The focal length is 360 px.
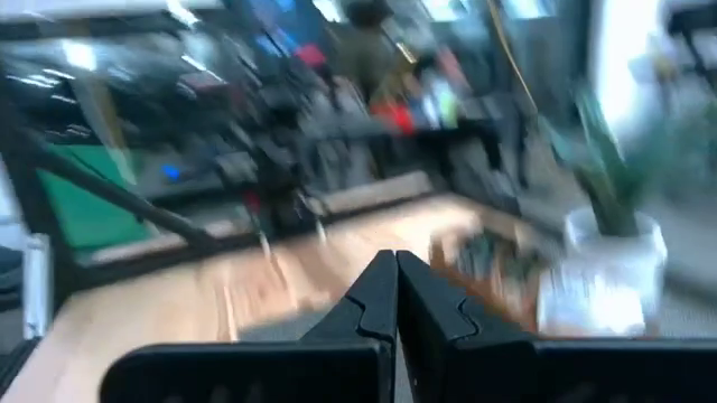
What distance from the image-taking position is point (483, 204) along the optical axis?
69.8cm

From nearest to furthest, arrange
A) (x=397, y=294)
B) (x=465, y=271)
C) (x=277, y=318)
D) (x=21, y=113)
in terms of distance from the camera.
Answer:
1. (x=397, y=294)
2. (x=465, y=271)
3. (x=277, y=318)
4. (x=21, y=113)

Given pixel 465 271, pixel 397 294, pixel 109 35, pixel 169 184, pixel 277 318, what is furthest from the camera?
pixel 109 35

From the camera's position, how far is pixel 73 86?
1973 millimetres

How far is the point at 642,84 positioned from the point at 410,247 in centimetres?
259.1

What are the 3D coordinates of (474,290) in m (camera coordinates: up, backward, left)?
(-0.093, -0.383, -0.115)

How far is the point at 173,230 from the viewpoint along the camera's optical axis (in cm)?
70.0

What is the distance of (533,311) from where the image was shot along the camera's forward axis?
32.6 centimetres

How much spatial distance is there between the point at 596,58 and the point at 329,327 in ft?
9.986

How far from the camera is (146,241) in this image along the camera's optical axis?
2.326ft

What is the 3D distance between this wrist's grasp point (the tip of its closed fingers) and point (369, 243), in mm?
498

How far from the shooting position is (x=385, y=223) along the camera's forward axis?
2.199ft

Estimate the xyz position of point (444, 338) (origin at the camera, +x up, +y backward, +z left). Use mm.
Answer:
(-23, -62, -13)

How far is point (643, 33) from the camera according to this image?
224.5cm

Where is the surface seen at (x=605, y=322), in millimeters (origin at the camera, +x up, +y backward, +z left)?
(-97, -290, -193)

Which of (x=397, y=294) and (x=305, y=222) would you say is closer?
(x=397, y=294)

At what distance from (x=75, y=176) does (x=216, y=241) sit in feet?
0.807

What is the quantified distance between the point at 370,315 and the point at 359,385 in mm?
30

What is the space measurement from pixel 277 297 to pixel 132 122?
2045mm

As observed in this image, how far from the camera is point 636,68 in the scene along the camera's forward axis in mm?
2315

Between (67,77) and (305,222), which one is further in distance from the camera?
(67,77)

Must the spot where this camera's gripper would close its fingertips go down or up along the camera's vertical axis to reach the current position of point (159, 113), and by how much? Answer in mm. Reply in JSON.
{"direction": "up", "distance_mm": 526}

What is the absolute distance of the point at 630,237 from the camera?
1.303ft

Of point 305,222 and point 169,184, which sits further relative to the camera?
point 169,184

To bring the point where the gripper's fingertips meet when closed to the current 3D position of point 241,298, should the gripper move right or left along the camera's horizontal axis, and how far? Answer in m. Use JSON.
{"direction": "left", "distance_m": 0.187}

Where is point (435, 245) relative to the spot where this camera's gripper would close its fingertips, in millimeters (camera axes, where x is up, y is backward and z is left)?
(-38, -366, -81)

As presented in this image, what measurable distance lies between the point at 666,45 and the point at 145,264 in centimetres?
288.2
